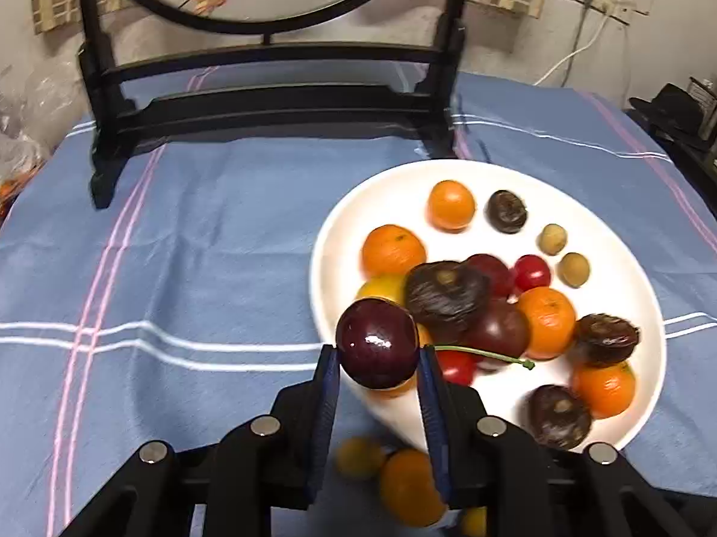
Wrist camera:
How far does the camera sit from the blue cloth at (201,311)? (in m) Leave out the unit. 0.219
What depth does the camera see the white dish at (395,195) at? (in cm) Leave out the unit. 28.1
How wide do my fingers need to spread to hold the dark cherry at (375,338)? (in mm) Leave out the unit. 25
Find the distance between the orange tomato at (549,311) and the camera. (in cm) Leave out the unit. 20.0
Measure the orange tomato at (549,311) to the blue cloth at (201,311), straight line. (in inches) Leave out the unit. 8.5
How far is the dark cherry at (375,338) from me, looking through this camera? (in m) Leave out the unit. 0.109
